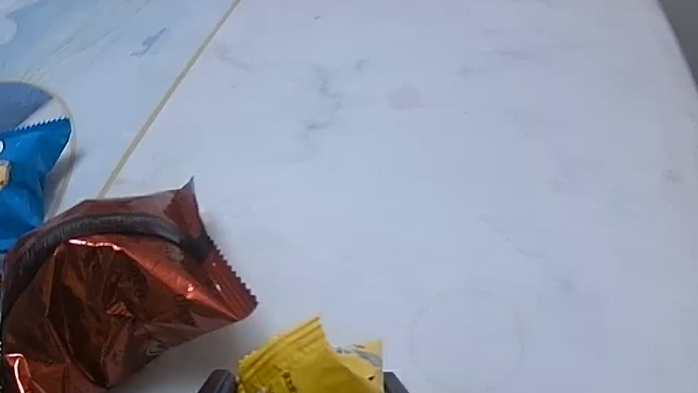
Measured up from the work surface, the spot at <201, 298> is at 4.6 cm.
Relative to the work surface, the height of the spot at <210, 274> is 4.6 cm.
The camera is 17.7 cm above the work surface.
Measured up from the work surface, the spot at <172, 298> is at 4.6 cm.
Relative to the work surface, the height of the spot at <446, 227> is 0.0 cm.
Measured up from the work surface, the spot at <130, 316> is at 4.0 cm.
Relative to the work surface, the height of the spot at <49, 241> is 5.7 cm.
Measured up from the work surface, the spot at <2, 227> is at 2.3 cm.
